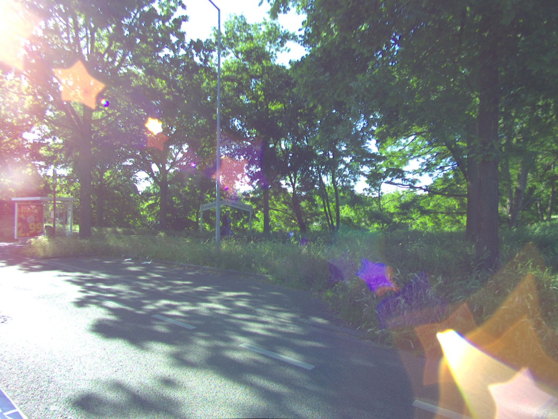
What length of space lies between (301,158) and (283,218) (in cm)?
1384

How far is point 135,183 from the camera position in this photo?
3184 centimetres

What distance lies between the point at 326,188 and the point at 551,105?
1830 centimetres

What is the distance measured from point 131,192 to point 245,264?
93.2ft

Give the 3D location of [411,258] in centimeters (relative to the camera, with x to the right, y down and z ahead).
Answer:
(233, 85, 631)

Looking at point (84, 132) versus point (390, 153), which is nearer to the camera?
point (84, 132)

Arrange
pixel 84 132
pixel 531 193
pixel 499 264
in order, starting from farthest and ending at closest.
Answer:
pixel 531 193
pixel 84 132
pixel 499 264

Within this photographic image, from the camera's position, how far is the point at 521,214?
88.4ft

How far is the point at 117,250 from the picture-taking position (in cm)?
1279

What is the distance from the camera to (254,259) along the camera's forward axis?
29.6 ft

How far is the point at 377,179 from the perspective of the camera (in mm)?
21271

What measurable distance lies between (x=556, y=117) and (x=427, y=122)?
8.45 feet

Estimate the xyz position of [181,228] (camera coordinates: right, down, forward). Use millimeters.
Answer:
(-7523, 1426, 26494)

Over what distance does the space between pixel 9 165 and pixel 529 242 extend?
29.2 m

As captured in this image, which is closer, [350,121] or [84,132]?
[350,121]

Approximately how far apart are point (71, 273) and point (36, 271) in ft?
3.78

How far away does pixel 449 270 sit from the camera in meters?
5.77

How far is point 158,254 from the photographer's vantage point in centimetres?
1132

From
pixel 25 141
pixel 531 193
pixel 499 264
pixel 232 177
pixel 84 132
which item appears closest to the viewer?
pixel 499 264

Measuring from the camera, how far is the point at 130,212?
33482 mm

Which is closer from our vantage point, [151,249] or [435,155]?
[151,249]

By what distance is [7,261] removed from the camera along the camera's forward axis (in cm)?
1155

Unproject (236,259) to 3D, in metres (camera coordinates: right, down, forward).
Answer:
(-1.16, 1.30, 9.31)
